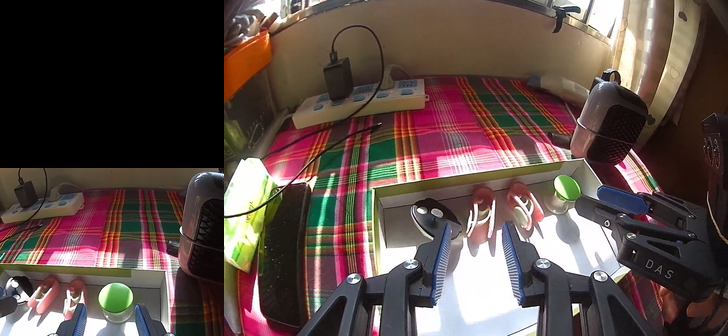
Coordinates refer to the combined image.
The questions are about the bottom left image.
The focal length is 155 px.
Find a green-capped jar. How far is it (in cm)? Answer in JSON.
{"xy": [115, 301], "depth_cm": 14.6}
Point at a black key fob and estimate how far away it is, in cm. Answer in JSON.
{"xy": [16, 287], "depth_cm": 18.7}
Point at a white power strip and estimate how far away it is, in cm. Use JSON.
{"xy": [44, 208], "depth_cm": 32.9}
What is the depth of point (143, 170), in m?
0.349
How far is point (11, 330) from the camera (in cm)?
16.6
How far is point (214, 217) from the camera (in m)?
0.113
